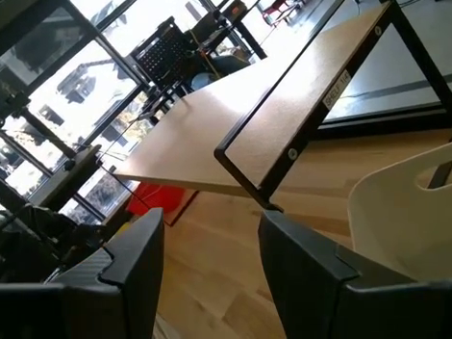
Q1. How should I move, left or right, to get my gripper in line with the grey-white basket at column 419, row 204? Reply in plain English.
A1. Going by the photo, right.

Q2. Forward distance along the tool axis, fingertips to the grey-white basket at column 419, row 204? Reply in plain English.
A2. About 10.2 cm, forward only.

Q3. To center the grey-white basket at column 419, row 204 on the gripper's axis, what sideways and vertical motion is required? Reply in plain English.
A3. The gripper should go 15.8 cm right and 4.8 cm down.

